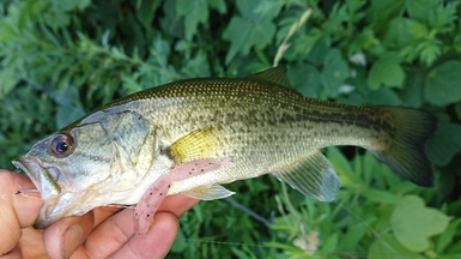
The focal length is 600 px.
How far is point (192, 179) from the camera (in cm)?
31.6
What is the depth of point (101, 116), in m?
0.31
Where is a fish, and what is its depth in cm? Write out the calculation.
Position in the image: (214, 145)
Edges: (13, 163), (434, 124)
Span in pixels = √((434 − 13)² + (163 − 124)²) = 423 px
Physical span ≈ 22.2 cm
Distance = focal length × physical span / span in pixels = 600 × 22.2 / 423 = 31.5 cm
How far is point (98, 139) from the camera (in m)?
0.31
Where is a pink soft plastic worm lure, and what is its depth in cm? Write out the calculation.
Position in the image: (164, 187)
Edges: (134, 221), (226, 160)
Span in pixels = √((226 − 134)² + (221 − 160)²) = 110 px
Physical span ≈ 5.7 cm
Distance = focal length × physical span / span in pixels = 600 × 5.7 / 110 = 31.1 cm
